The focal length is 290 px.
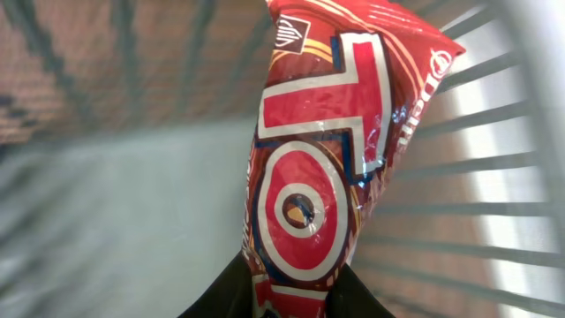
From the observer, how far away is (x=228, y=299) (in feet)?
0.203

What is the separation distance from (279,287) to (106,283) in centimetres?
25.7

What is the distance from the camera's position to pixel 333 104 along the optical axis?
2.73 inches

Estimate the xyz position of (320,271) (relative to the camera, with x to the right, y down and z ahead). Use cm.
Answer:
(0.8, 2.6, 6.7)

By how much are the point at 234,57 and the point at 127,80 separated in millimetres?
73

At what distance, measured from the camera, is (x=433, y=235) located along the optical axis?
269mm

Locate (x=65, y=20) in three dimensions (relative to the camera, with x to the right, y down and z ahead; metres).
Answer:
(-0.096, -0.060, 0.124)

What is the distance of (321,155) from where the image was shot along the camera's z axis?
68 mm

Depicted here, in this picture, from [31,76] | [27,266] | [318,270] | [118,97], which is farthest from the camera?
[27,266]

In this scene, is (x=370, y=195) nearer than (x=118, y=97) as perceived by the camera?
Yes

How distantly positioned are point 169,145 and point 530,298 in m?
0.325

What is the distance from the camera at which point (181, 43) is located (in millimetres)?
161

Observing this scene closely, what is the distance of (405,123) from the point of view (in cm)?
7.2

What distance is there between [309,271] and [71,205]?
10.47 inches

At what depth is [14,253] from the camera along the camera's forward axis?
9.09 inches

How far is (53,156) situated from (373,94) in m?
0.285

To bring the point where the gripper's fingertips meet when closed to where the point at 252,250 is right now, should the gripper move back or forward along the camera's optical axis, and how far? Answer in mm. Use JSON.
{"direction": "back", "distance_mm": 22}

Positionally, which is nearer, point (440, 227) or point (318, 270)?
point (318, 270)

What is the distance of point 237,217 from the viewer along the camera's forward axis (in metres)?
0.309

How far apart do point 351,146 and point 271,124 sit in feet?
0.067

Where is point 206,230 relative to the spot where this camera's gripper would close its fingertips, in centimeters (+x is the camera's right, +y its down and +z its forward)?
(-8.0, 3.9, 19.9)

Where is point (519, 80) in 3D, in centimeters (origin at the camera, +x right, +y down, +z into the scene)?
(16.0, -5.4, 19.3)

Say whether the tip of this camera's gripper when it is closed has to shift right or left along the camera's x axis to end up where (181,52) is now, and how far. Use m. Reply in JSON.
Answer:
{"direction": "left", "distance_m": 0.061}

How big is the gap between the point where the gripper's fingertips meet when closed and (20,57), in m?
0.161

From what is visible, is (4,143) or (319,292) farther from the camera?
(4,143)

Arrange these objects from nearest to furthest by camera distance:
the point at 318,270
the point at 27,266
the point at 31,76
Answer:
the point at 318,270
the point at 31,76
the point at 27,266

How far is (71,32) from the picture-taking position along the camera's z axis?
13.1 cm
